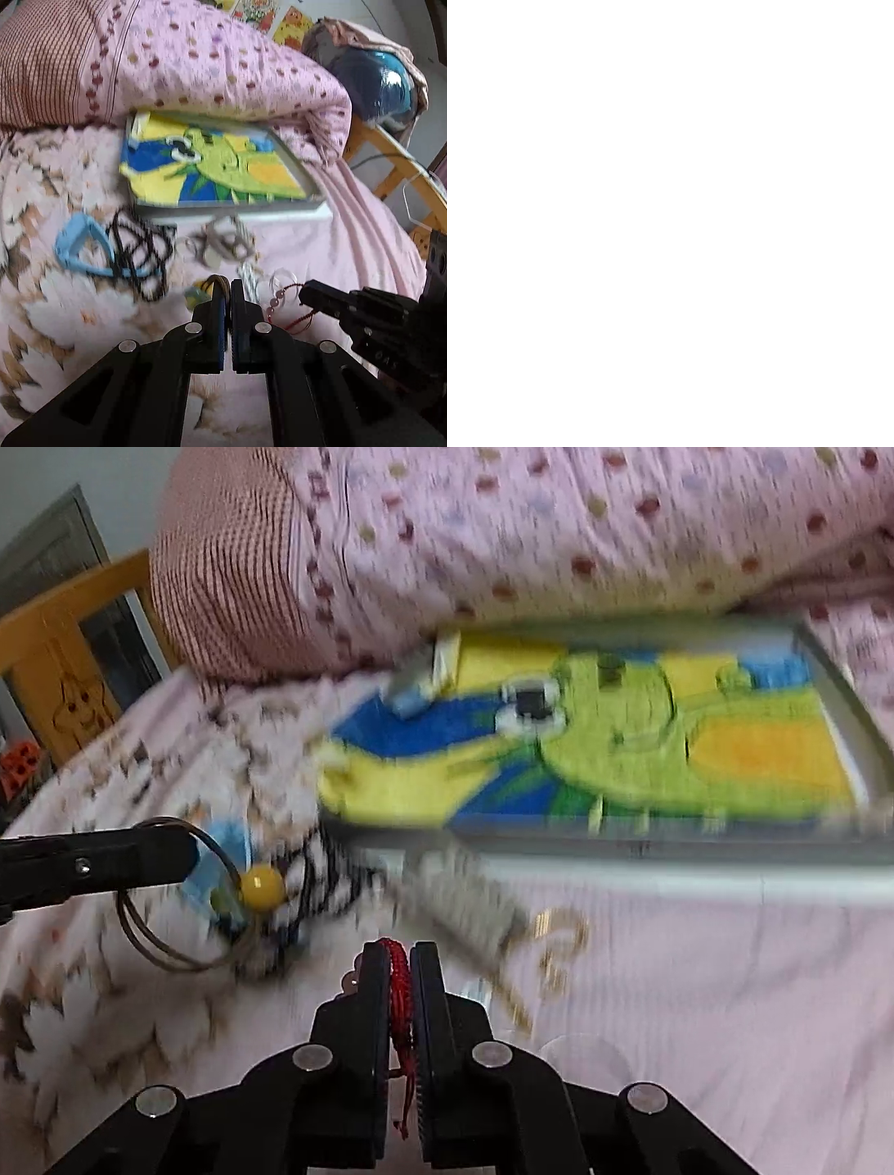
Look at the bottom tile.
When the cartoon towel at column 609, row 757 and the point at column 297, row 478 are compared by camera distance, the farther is the point at column 297, row 478.
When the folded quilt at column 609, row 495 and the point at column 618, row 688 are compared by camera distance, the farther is the point at column 618, row 688.
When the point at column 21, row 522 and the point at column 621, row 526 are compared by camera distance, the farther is the point at column 21, row 522.
